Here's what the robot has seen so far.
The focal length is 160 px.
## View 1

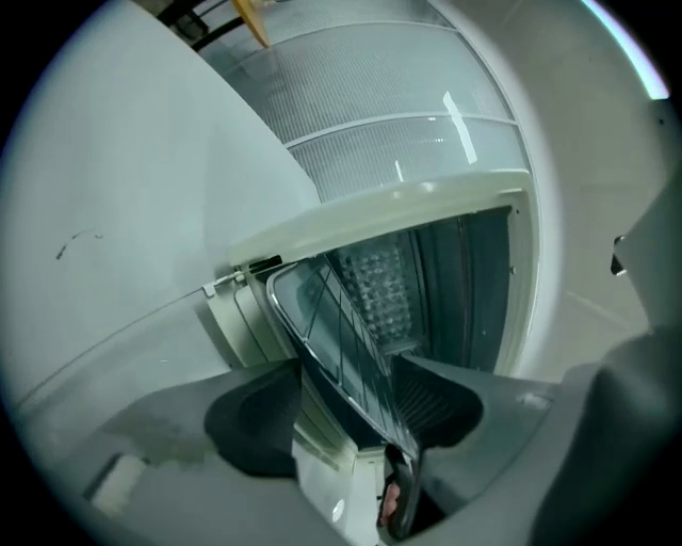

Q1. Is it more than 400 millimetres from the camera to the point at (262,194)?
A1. No.

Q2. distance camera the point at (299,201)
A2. 407 millimetres.

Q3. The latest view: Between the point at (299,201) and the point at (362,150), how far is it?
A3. 617 millimetres.

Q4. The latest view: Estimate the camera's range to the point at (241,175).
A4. 162 millimetres.

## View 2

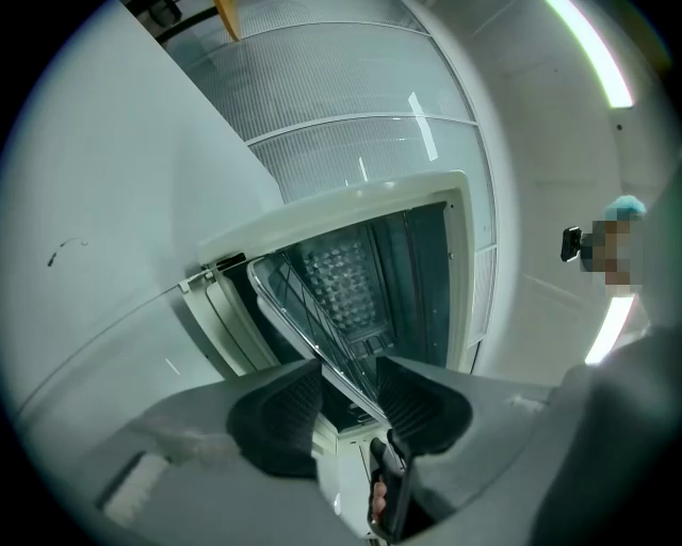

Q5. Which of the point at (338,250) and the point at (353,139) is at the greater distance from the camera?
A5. The point at (353,139).

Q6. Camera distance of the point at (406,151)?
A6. 809 millimetres.

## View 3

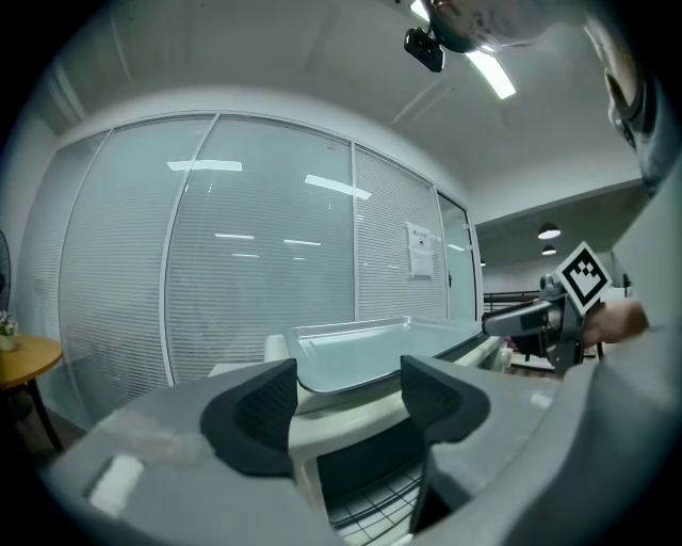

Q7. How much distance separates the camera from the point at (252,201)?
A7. 770 millimetres.

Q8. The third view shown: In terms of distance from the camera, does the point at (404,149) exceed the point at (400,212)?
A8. Yes.

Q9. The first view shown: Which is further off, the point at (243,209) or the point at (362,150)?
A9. The point at (362,150).

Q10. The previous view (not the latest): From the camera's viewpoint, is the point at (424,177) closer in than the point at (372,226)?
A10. Yes.

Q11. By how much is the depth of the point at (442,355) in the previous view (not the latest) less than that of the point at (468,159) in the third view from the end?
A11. 488 millimetres.

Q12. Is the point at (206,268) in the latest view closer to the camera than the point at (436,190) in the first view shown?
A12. No.

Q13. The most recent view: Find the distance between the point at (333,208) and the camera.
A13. 981 millimetres.

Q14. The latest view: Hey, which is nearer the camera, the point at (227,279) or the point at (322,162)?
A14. The point at (227,279).

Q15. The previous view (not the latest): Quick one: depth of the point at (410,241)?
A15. 198 millimetres.

